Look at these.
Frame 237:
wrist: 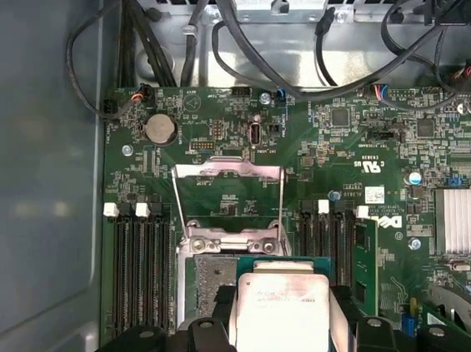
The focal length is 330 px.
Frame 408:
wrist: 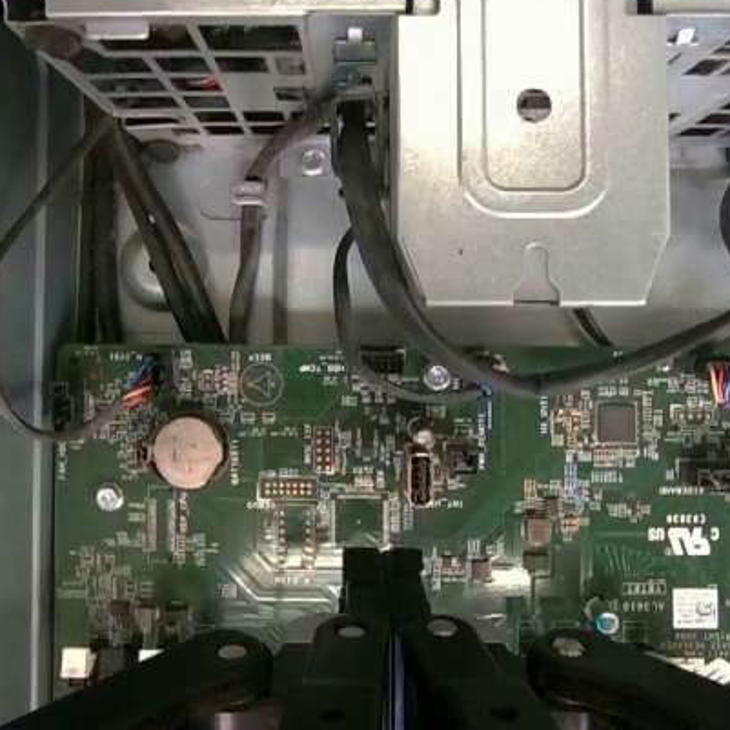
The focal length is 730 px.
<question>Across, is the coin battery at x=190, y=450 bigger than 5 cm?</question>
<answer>no</answer>
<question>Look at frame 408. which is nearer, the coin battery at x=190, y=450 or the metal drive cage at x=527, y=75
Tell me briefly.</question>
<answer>It's the metal drive cage.</answer>
